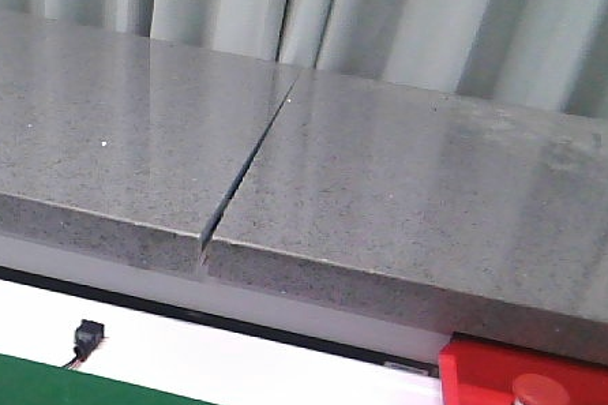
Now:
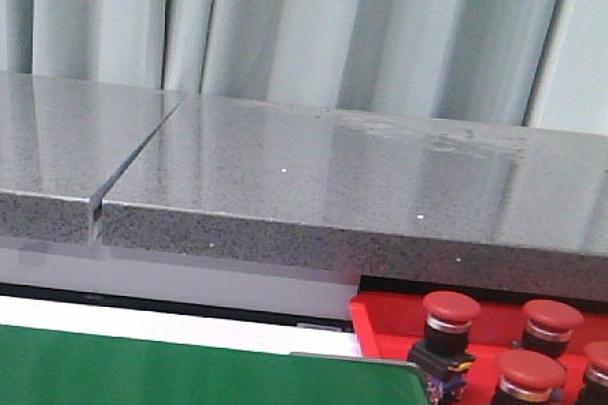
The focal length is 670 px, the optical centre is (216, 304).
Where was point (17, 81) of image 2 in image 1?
[135, 49]
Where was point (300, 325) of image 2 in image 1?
[388, 364]
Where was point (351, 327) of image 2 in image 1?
[437, 375]
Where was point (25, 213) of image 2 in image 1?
[140, 241]
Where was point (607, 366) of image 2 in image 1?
out of view
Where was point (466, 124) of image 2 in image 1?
[596, 125]
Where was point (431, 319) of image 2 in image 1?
[518, 403]
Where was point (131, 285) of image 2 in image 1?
[230, 309]
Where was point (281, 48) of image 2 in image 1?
[406, 25]
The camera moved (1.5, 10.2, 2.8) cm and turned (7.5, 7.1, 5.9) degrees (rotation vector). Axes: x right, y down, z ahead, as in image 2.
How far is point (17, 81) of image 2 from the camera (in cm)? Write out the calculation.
Same point in image 1: (135, 49)
Lens distortion: small
Without the rotation = (135, 49) rotated by (-7.5, -7.1, -5.9) degrees = (33, 154)
Parallax in y = 154 - 81 = 73 px
Pixels from centre = 154 - 304 = -150 px
Depth = (focal length * move down - pixels from centre * move ahead) / parallax = (670 * 10.2 - (-150) * 2.8) / 73 = (6834 - (-420)) / 73 = 7254 / 73 = 99.4 cm
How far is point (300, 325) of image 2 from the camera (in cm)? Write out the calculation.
Same point in image 1: (388, 364)
Lens distortion: small
Without the rotation = (388, 364) rotated by (-7.5, -7.1, -5.9) degrees = (314, 438)
Parallax in y = 438 - 325 = 113 px
Pixels from centre = 438 - 304 = 134 px
Depth = (focal length * move down - pixels from centre * move ahead) / parallax = (670 * 10.2 - 134 * 2.8) / 113 = (6834 - 375.2) / 113 = 6458.8 / 113 = 57.2 cm
